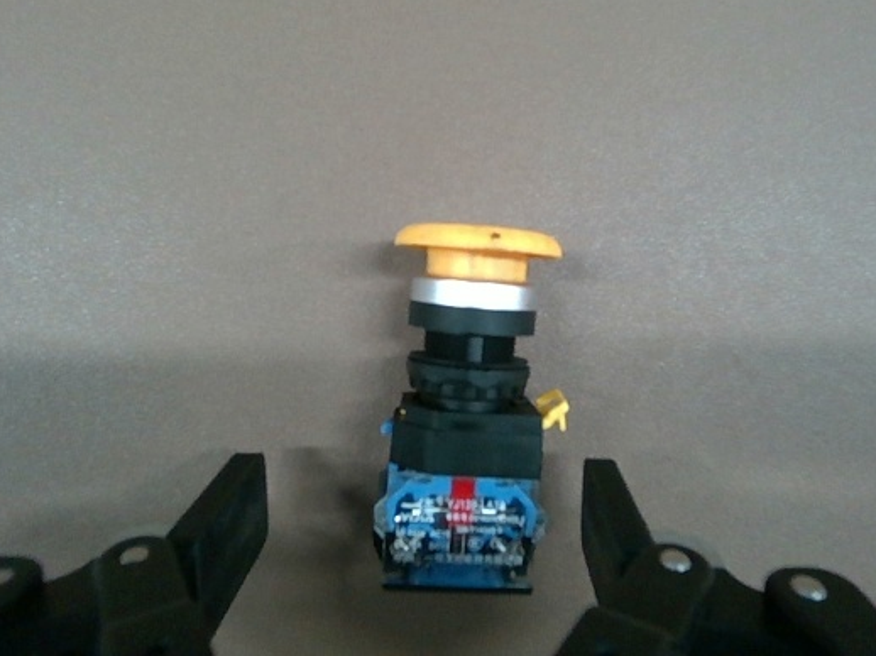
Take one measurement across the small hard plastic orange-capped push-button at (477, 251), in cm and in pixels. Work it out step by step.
Physical size ~ 3.3 cm
Endpoints: (400, 245), (547, 258)
Apparent size = sqrt((547 - 400)**2 + (258 - 245)**2) = 148 px
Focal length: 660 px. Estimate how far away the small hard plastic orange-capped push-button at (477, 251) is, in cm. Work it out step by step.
Distance from the camera = focal length * physical size / apparent size = 660 * 3.3 / 148 = 14.7 cm
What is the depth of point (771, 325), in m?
0.17
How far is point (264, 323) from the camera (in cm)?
16.4
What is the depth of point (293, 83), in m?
0.17
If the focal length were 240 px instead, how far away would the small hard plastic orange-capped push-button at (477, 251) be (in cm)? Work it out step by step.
Distance from the camera = focal length * physical size / apparent size = 240 * 3.3 / 148 = 5.4 cm
